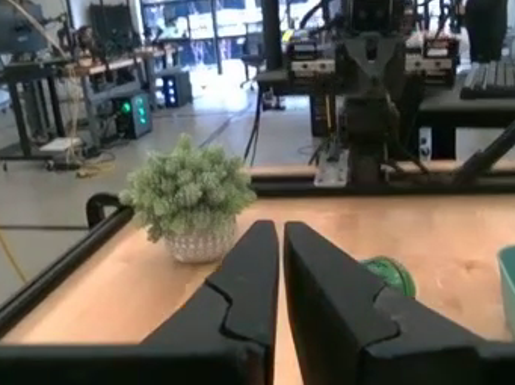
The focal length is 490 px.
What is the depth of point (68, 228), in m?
2.967
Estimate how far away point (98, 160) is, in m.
4.400
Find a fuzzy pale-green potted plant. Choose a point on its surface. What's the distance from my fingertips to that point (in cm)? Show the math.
Where the fingertips would meet: pixel (283, 247), depth: about 11.0 cm
Fuzzy pale-green potted plant: pixel (189, 194), depth: about 53.7 cm
Ahead = object depth - fingertip depth = 53.7 - 11.0 = 42.7 cm
Right of the fingertips: about -6.3 cm
Down from the fingertips: about 1.6 cm
Straight-line distance = sqrt(ahead^2 + right^2 + down^2) = sqrt(42.7^2 + (-6.3)^2 + 1.6^2) = 43.2 cm
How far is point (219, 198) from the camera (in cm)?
55.1
